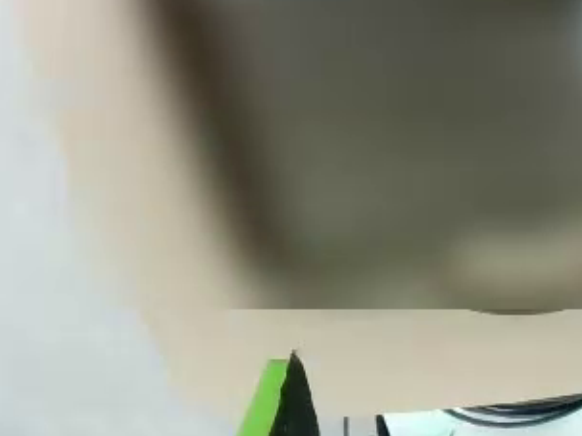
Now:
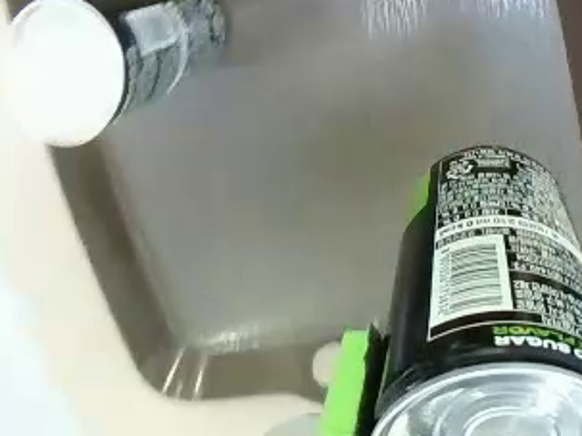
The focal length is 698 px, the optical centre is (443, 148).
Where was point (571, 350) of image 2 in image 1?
moved
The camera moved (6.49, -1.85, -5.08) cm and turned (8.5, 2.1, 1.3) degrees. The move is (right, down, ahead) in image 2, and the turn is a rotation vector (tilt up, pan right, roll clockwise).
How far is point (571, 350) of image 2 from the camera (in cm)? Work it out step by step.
Same point in image 1: it moved, so can't triangulate
Depth: about 11.3 cm
